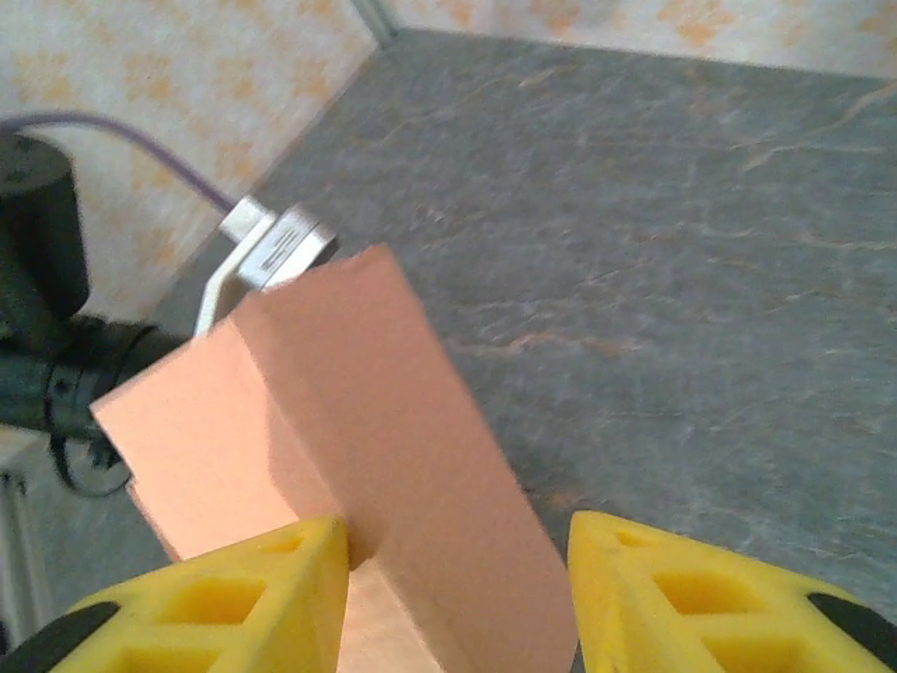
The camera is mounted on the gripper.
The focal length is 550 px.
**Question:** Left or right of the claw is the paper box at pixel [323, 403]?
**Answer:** Left, I think.

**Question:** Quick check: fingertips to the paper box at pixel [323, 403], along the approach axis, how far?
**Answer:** I'd say 1.2 centimeters.

